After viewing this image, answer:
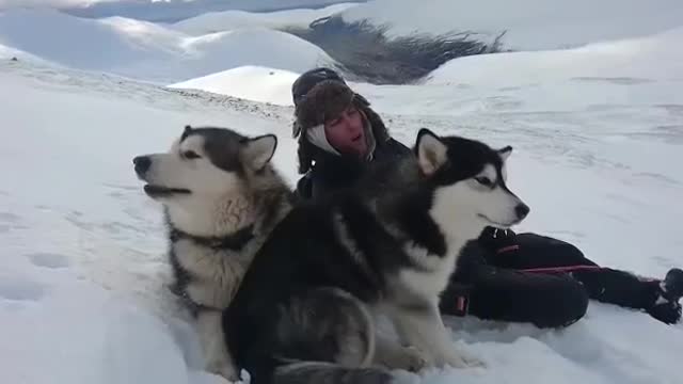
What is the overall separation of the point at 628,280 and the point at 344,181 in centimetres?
154

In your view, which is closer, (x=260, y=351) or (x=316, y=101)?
(x=260, y=351)

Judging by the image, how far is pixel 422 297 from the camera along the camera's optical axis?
2.68 m

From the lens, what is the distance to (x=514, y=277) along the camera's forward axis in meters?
3.27

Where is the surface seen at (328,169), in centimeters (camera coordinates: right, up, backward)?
(-6, 10, -327)

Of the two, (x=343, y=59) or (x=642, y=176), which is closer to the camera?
(x=642, y=176)

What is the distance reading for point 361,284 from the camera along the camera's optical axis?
8.72ft

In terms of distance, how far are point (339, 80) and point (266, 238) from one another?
1048 millimetres

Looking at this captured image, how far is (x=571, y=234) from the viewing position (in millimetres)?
5754

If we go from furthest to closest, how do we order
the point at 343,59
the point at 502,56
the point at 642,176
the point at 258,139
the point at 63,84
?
the point at 343,59, the point at 502,56, the point at 63,84, the point at 642,176, the point at 258,139

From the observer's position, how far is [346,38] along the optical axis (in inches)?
1341

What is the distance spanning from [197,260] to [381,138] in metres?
1.13

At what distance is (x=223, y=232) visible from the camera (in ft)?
9.16

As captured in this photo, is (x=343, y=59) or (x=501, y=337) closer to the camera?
(x=501, y=337)

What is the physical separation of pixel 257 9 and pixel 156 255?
40.8 metres

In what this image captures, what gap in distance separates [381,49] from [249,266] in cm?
2800

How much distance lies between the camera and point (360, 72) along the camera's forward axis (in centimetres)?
2377

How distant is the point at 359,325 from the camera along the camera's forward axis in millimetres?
2506

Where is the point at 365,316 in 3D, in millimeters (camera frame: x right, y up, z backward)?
(83, -428, -2537)

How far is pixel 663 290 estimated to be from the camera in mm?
3654

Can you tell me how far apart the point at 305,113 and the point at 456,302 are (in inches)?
41.9

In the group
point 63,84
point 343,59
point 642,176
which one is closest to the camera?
point 642,176

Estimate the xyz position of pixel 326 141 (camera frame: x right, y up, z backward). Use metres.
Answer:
(-0.07, 0.23, -3.29)
